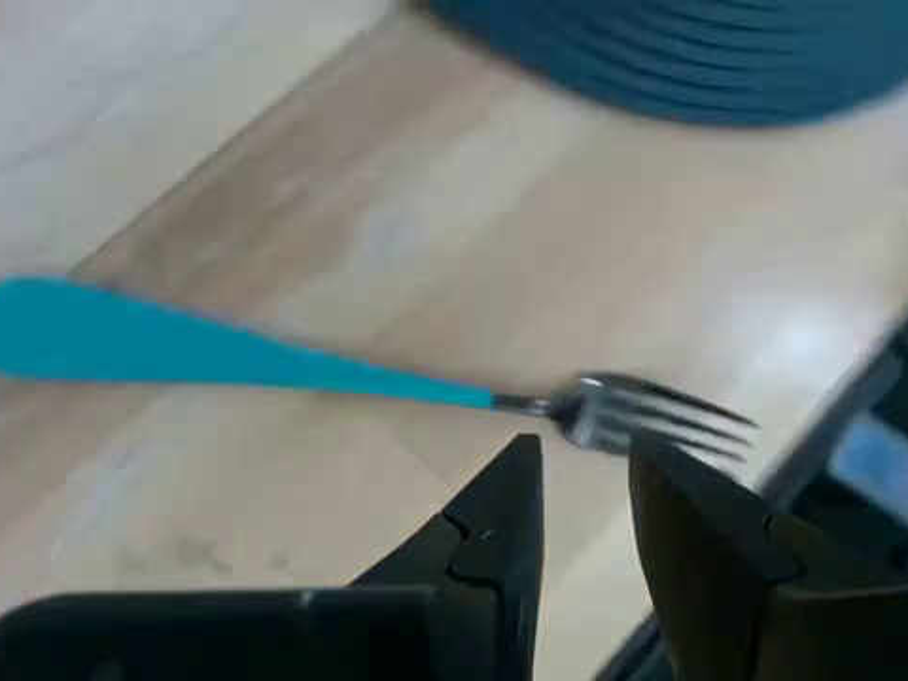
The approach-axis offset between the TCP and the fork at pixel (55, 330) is 9 mm.
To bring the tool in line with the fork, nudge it left.
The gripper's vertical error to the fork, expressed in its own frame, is 20 mm up.
